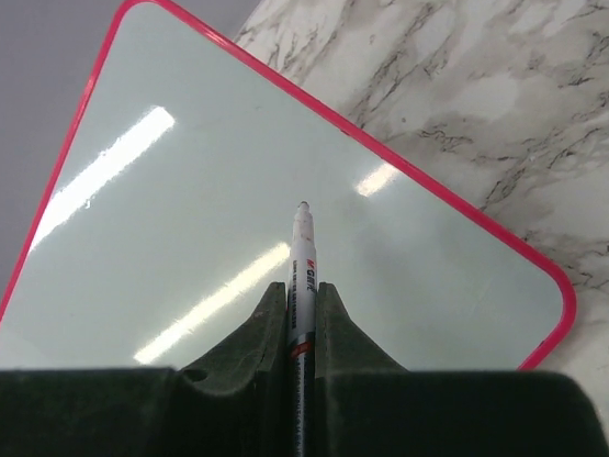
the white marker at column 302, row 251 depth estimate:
6in
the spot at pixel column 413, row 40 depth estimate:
12in
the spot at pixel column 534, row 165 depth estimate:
9in
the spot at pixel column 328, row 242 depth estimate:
9in
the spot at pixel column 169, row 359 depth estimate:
11in
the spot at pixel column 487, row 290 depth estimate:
8in
